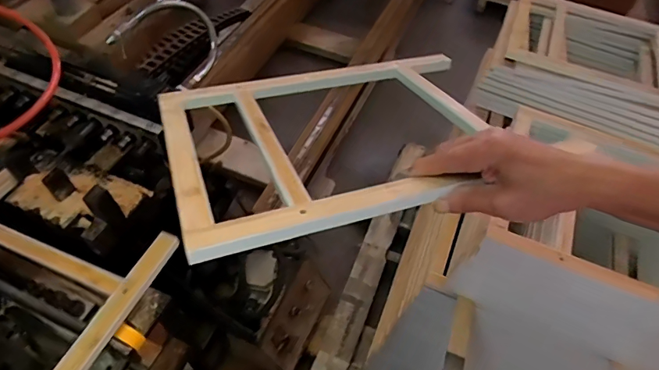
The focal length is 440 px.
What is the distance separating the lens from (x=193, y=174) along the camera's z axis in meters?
0.393

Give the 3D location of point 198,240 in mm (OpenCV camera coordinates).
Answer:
(-98, 42, 327)

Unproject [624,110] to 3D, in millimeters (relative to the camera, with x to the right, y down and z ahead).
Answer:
(613, -155, 905)

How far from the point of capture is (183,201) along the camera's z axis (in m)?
0.362

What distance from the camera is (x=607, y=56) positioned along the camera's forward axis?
1.090 meters

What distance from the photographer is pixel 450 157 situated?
0.369 meters

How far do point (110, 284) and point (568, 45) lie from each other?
115.0 cm

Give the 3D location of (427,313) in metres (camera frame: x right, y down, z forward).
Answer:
(0.191, 0.250, 0.846)

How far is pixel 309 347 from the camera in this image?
142.8 centimetres

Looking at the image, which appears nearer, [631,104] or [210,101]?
[210,101]

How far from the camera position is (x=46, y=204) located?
585mm

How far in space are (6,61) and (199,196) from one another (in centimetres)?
58.8

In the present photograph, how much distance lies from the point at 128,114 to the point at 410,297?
0.604m

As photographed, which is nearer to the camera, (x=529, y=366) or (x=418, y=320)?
(x=529, y=366)

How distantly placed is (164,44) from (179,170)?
816mm

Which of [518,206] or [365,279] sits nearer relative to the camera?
[518,206]

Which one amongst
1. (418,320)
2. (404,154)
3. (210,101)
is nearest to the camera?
(210,101)

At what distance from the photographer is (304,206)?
0.357 metres

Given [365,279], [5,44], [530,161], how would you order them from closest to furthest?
1. [530,161]
2. [5,44]
3. [365,279]

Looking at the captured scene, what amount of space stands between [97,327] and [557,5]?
3.746ft

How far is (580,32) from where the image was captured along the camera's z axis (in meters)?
1.067

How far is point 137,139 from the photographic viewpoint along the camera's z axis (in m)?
0.661
